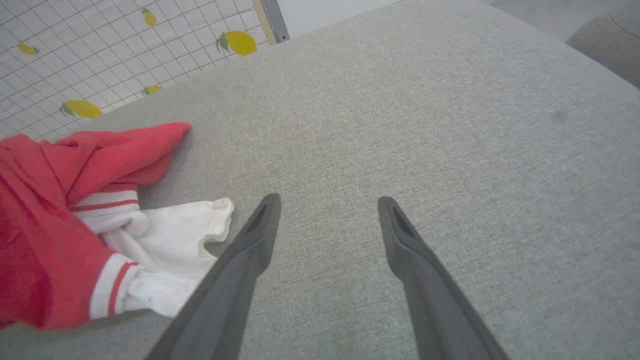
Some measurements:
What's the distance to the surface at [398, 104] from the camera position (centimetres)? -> roughly 22.1 centimetres
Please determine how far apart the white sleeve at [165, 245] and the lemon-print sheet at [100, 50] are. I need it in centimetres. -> roughly 86.3 centimetres
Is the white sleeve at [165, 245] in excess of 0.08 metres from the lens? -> yes
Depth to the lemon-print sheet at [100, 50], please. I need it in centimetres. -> roughly 69.7 centimetres
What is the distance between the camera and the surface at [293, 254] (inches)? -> roughly 6.4 inches
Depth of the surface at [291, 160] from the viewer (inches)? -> roughly 8.2 inches
